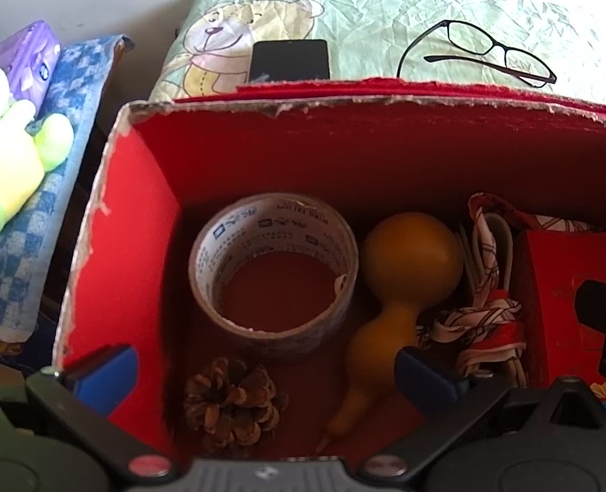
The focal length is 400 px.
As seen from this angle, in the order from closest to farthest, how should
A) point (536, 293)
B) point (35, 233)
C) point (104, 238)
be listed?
point (104, 238) → point (536, 293) → point (35, 233)

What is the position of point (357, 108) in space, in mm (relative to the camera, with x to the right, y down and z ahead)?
(24, -58, 163)

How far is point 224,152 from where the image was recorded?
7.37 inches

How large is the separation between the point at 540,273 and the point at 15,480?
0.245 meters

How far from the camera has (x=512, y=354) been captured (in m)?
0.184

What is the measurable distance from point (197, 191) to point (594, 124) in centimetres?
21.8

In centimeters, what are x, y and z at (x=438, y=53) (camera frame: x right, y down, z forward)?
(14.5, -20.0, 36.9)

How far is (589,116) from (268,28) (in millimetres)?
355

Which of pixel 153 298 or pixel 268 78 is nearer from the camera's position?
pixel 153 298

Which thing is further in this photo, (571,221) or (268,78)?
(268,78)

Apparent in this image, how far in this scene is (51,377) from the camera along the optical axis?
0.275 ft

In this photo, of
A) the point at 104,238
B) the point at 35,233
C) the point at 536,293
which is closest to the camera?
the point at 104,238

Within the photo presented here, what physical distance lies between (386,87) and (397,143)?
3.0 centimetres

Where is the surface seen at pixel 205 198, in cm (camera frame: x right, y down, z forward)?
(-5.5, -2.7, 22.1)

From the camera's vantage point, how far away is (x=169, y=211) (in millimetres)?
212

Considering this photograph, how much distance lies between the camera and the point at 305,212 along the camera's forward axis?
225 mm

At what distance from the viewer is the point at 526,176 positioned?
198mm

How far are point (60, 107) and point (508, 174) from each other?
0.451 metres

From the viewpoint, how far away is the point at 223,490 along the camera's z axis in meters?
0.053

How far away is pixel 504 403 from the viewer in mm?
84

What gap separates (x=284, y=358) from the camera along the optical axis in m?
0.207

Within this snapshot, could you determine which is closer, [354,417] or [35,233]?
[354,417]

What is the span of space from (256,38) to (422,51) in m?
0.177
